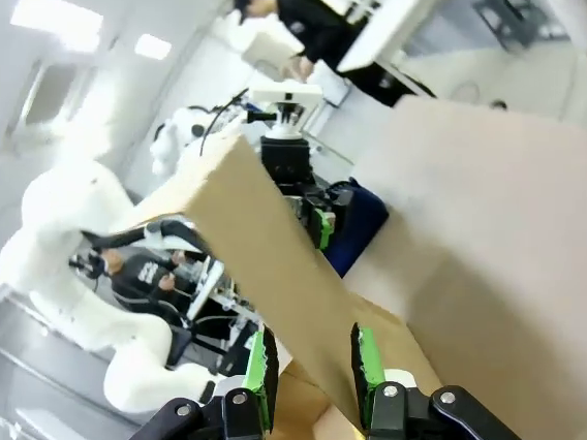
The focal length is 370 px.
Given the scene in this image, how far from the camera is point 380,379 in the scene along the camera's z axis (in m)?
0.125

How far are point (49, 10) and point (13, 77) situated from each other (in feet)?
1.514

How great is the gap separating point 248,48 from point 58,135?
347.3cm

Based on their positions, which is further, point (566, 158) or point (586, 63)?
point (586, 63)

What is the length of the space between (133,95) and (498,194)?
4.499 meters

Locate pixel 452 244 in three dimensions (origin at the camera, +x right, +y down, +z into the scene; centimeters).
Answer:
(17.6, 2.6, 39.2)

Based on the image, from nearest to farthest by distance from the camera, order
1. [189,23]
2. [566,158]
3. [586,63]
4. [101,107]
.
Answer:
[566,158]
[586,63]
[101,107]
[189,23]

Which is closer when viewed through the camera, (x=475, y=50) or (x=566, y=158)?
(x=566, y=158)

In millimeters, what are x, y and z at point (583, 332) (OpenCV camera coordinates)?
(202, 76, 198)

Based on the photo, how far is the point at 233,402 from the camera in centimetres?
11.0

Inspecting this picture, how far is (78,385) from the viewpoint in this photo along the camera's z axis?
8.954 feet

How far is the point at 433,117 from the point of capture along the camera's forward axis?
0.589m

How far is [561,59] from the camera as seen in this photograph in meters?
1.466

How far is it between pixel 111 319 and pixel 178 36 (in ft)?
14.768

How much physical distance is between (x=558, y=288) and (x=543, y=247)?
4.6 centimetres

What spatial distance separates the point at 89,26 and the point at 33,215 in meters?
2.412

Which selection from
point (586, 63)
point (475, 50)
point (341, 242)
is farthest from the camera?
point (475, 50)

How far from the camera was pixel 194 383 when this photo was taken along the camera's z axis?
0.705 meters

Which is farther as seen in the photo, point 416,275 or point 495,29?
point 495,29

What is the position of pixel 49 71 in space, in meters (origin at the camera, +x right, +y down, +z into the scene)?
(-1.716, -1.058, 2.105)

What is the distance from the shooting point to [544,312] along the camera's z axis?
0.240 m

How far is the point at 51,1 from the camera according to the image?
1.650 meters

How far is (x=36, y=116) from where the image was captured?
225.7cm
